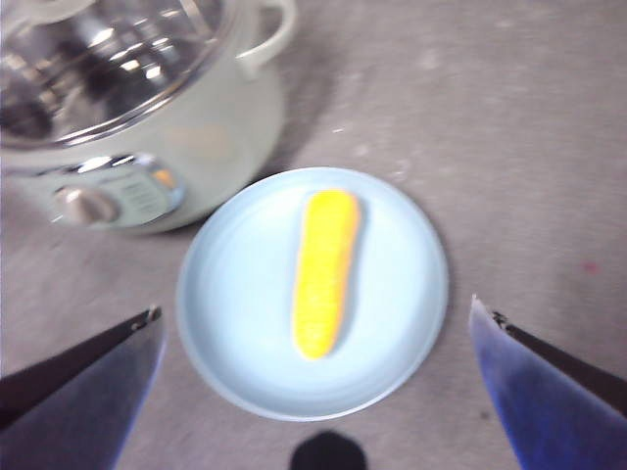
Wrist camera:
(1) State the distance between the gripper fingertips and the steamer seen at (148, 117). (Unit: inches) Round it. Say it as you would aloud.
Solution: eight inches
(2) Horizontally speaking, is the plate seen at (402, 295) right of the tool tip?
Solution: yes
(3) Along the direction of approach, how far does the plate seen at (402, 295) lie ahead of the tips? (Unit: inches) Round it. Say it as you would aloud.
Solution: seven inches
